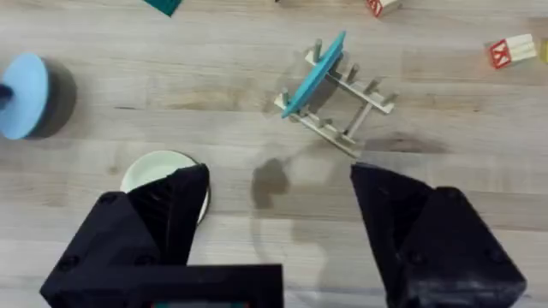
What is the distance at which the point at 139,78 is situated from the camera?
1.388 feet

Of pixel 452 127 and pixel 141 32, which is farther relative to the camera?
pixel 141 32

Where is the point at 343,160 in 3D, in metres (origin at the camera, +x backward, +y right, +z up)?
(-0.401, 0.084, -0.014)

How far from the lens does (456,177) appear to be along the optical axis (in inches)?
15.42

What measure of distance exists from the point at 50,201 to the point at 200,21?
1.030 ft

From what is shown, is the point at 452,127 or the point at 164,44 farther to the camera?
the point at 164,44

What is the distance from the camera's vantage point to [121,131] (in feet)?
1.375

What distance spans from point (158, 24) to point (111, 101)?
123 millimetres

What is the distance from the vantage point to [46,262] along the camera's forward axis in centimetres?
41.2

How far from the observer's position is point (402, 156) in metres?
0.397

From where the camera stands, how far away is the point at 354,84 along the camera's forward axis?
1.296 feet

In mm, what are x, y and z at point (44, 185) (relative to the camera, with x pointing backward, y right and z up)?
(-419, -312, -48)

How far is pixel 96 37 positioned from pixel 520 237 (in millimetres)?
607

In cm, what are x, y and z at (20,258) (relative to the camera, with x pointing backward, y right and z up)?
(-41.5, -34.0, -14.5)

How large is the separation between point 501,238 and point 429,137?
0.150 m

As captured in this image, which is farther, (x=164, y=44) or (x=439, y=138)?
(x=164, y=44)

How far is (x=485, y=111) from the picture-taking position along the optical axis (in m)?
0.396

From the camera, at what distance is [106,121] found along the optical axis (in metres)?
0.421

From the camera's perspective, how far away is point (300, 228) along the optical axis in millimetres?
397

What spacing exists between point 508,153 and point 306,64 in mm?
277

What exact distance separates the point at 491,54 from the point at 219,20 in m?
0.356
